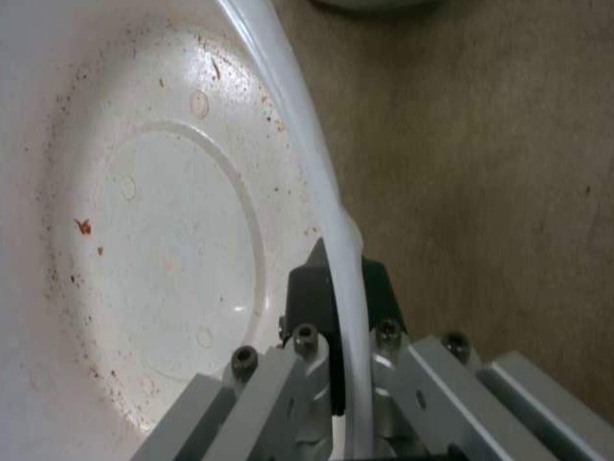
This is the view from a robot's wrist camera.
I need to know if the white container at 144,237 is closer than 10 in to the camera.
Yep.
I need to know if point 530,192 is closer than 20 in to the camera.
Nope.
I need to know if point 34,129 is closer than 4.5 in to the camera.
Nope.
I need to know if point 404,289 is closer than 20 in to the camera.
Nope.
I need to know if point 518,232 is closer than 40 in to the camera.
Yep.
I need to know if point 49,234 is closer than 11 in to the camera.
Yep.
